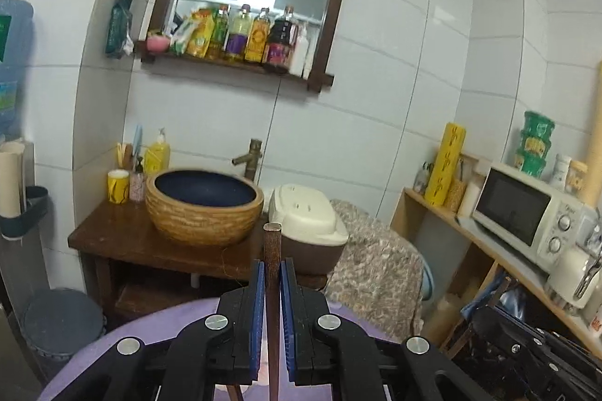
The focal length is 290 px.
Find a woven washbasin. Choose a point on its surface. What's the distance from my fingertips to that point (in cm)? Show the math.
Where the fingertips would meet: pixel (272, 269), depth ≈ 13.1 cm
Woven washbasin: pixel (204, 208), depth ≈ 74.4 cm
Ahead = object depth − fingertip depth = 74.4 − 13.1 = 61.3 cm
Right of the fingertips ≈ -18.0 cm
Down from the fingertips ≈ 0.2 cm
Straight-line distance = √(ahead² + right² + down²) = √(61.3² + (-18.0)² + 0.2²) = 63.9 cm
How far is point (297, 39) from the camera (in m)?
0.923
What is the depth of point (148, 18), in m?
0.885
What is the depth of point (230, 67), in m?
1.012
